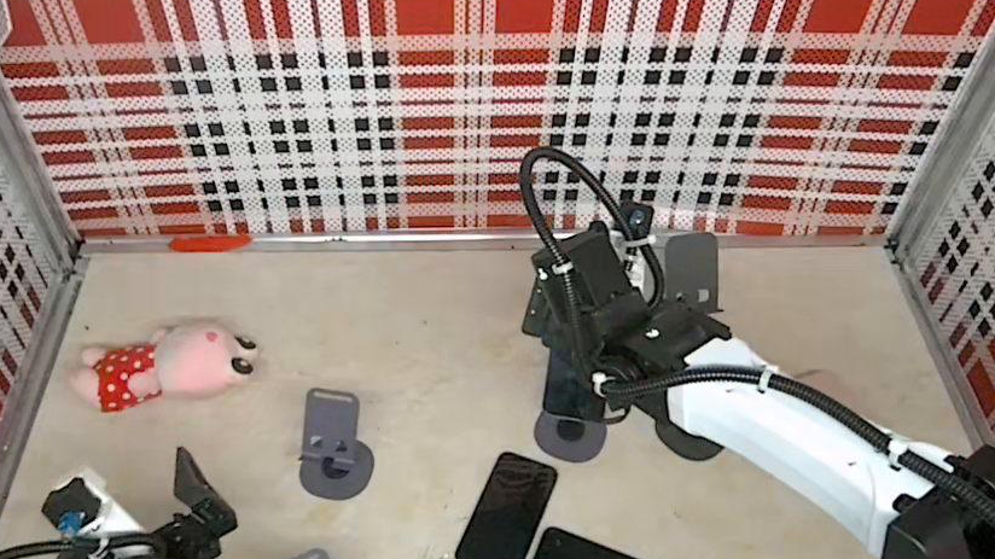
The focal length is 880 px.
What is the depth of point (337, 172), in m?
1.21
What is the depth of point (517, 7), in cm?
100.3
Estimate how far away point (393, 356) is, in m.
1.12
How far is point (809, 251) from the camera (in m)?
1.24
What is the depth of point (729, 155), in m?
1.19
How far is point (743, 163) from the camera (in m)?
1.20
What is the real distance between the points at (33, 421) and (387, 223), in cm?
53.6
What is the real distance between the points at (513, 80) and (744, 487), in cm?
55.7
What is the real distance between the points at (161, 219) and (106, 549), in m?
0.69
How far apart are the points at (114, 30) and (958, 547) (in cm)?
97.4
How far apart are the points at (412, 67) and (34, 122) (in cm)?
48.4
